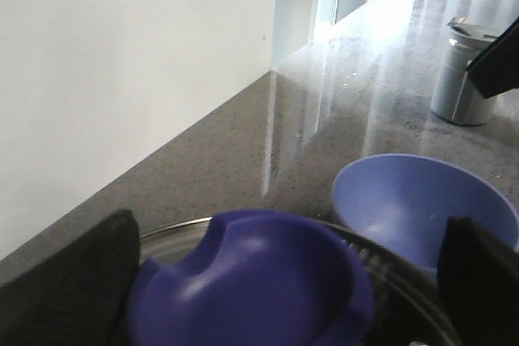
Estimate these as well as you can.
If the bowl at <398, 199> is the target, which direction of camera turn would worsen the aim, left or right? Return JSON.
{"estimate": "left"}

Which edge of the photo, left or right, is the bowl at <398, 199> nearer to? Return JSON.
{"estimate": "right"}

